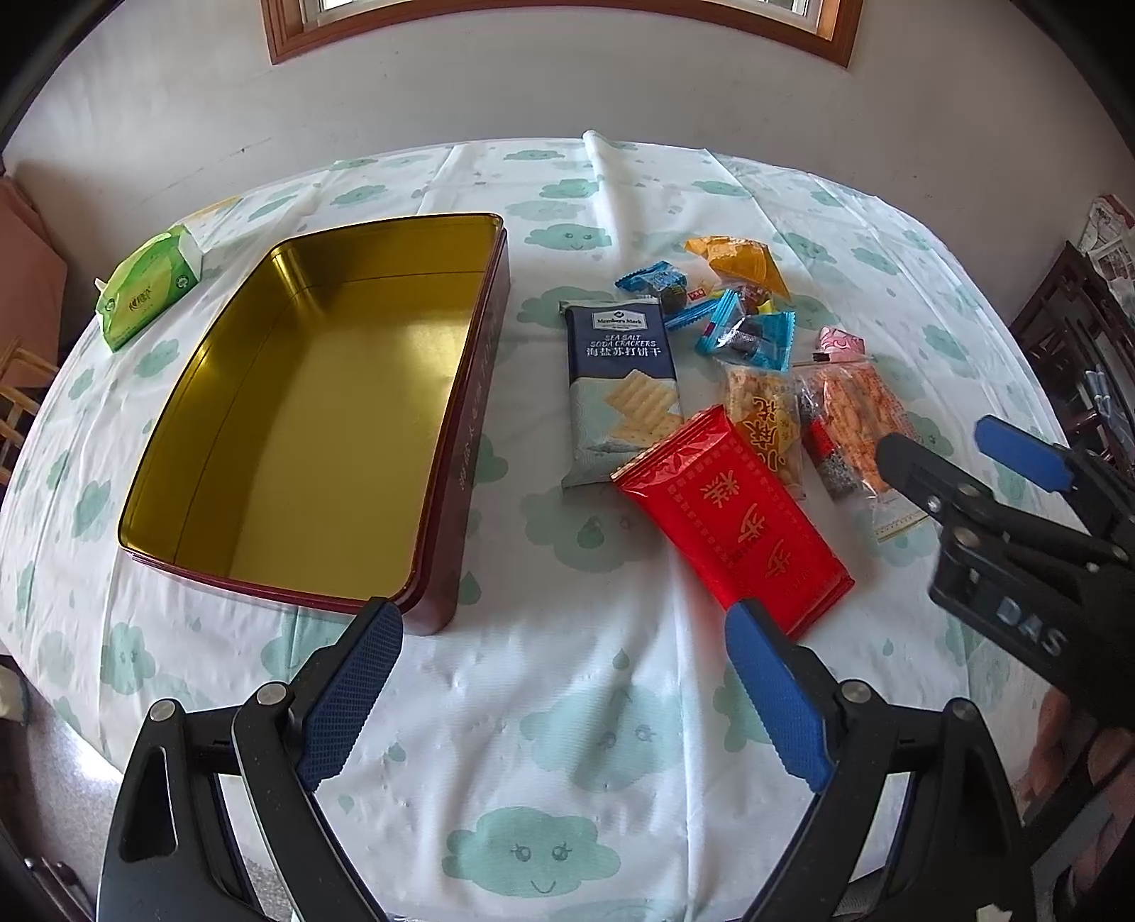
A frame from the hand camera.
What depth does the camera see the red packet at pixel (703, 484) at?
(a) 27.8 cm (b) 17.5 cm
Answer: (b)
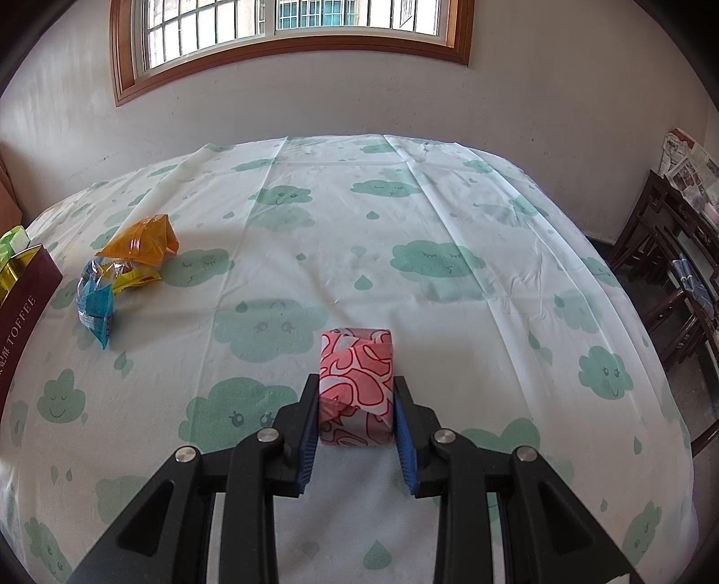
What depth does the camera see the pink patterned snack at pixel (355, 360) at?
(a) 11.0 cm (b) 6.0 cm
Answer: (a)
